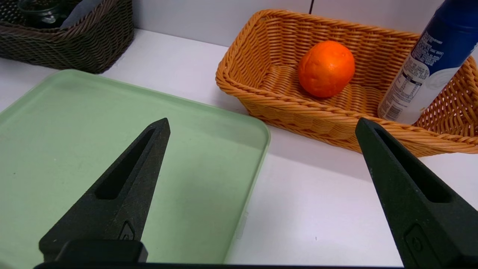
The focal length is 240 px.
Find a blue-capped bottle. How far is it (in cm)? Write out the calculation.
Location: (425, 63)
Endpoints: (412, 49), (454, 74)
Size in the image = sqrt((454 - 412)^2 + (74 - 49)^2) = 49 px
Real size: about 4.8 cm
Distance from the camera = focal length * real size / size in the image = 240 * 4.8 / 49 = 23.5 cm
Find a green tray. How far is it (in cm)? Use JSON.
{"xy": [93, 150], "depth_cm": 32.2}
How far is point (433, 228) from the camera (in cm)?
6.6
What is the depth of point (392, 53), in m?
0.350
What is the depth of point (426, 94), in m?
0.270
